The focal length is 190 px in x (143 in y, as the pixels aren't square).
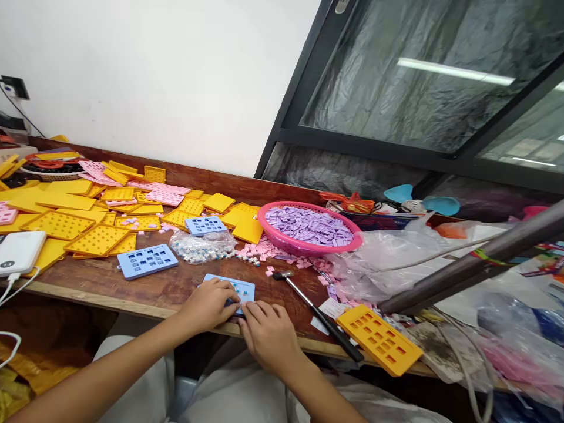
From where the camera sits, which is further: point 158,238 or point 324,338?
point 158,238

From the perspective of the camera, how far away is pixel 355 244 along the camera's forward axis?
2.149 feet

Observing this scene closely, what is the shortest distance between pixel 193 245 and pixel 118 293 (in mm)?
225

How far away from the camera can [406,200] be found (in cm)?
96.9

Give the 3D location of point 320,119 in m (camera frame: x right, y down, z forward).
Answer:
(0.155, -0.539, 0.903)

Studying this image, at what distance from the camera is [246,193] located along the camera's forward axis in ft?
2.94

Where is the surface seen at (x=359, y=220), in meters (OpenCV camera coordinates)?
(0.282, 0.043, 0.843)

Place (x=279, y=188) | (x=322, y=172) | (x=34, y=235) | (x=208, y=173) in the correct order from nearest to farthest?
1. (x=34, y=235)
2. (x=208, y=173)
3. (x=279, y=188)
4. (x=322, y=172)

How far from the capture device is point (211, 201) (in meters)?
0.77

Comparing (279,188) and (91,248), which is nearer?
(91,248)

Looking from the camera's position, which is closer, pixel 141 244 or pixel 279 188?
pixel 141 244

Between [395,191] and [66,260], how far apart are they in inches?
48.66

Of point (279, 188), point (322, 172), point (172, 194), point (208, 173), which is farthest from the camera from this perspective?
point (322, 172)

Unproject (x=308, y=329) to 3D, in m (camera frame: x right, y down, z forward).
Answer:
(0.053, 0.343, 0.441)

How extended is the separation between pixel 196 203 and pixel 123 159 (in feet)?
1.51

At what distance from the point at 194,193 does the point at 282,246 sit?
1.746 ft

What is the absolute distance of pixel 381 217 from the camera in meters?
0.89

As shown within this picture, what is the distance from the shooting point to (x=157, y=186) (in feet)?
2.44

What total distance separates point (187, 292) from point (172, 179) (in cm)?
70.7

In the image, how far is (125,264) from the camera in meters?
0.37

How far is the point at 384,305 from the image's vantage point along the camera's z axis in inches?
22.54

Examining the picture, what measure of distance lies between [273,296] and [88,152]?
1099 mm

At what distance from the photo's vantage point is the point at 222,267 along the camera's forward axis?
1.660ft
